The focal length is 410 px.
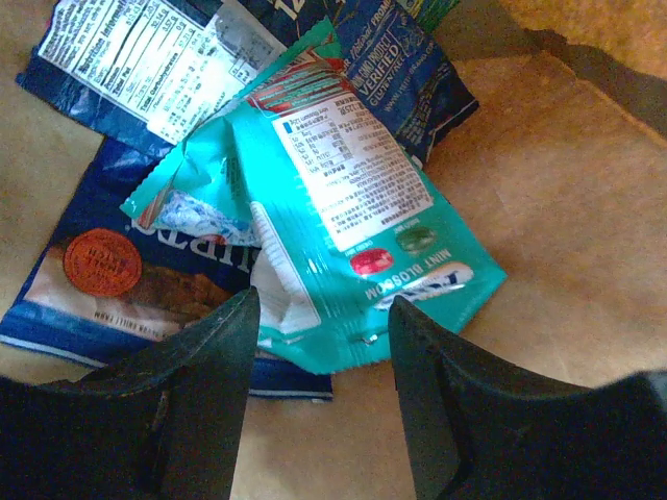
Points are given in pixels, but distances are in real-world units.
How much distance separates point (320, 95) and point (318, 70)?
0.59 inches

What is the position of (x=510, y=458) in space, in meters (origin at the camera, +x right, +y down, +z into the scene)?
(0.026, 0.029, 0.057)

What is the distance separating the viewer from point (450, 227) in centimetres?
17.0

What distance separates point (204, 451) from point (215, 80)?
6.03 inches

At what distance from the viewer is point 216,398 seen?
99mm

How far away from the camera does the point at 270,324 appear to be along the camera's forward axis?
0.540 ft

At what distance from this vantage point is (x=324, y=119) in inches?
6.80

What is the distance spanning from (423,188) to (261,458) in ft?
0.43

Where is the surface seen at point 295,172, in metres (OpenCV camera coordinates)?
(-0.012, -0.032, 0.164)

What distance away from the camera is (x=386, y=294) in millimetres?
160

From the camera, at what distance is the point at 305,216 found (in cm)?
16.2

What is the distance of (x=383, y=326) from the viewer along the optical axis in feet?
0.54

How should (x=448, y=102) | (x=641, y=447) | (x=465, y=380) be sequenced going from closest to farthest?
(x=641, y=447) → (x=465, y=380) → (x=448, y=102)

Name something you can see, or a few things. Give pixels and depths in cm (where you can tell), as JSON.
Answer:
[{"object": "paper bag", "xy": [584, 261]}, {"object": "teal packet", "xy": [354, 208], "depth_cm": 16.5}]

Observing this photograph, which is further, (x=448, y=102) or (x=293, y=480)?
(x=448, y=102)

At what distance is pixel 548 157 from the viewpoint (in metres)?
0.20

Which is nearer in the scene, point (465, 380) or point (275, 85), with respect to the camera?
point (465, 380)

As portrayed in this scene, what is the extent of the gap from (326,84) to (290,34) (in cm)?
3.6
